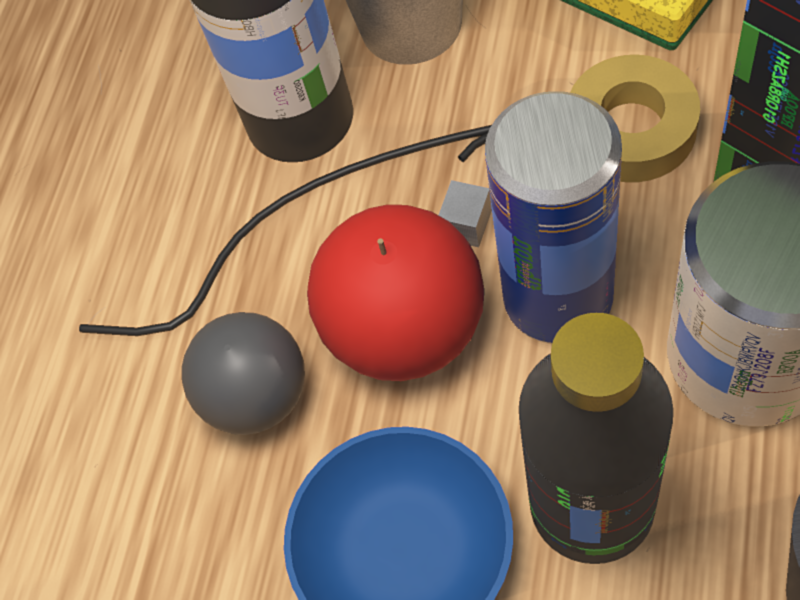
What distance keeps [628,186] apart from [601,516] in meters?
0.207

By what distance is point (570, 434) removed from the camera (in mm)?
405

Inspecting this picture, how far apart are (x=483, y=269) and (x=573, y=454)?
0.191 m

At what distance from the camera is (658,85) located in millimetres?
600

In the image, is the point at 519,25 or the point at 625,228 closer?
the point at 625,228

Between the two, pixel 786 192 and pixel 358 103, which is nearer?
pixel 786 192

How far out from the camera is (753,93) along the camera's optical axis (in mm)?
499

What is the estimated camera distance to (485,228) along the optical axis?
1.959 ft

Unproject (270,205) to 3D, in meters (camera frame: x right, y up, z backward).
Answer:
(-0.068, 0.049, -0.616)

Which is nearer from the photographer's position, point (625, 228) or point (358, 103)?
point (625, 228)

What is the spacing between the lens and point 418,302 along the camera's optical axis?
0.506 m

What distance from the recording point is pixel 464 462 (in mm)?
522

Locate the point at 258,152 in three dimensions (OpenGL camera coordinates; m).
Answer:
(-0.077, 0.080, -0.638)

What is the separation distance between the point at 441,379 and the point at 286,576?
0.116 metres

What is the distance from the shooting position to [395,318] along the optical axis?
0.506 metres

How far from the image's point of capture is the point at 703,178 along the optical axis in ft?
1.948

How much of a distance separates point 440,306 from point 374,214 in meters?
0.054
